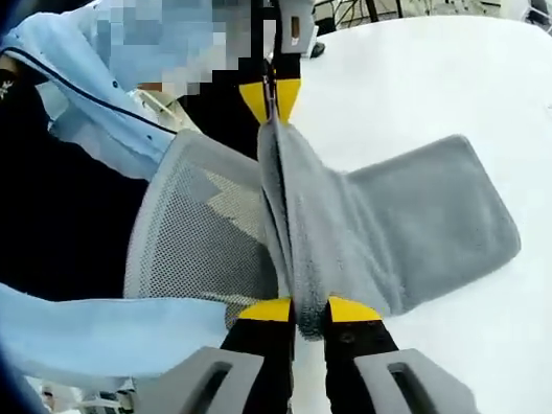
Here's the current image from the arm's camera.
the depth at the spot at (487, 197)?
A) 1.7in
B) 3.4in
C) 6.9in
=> C
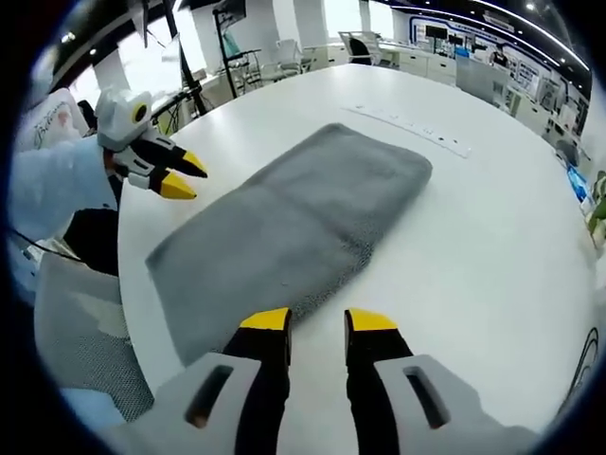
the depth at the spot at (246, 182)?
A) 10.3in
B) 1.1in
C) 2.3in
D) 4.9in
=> A
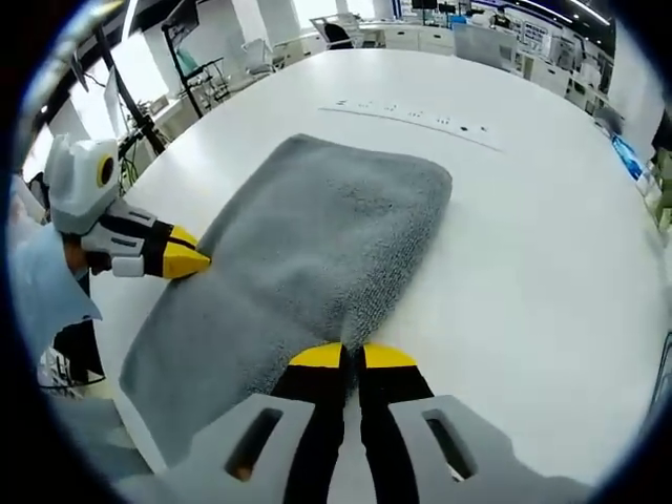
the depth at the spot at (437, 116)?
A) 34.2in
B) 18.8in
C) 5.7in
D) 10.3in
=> D
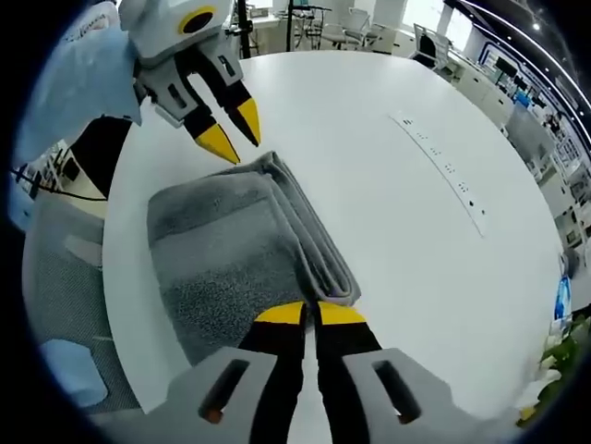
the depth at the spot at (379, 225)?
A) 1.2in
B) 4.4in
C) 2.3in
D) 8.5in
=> D
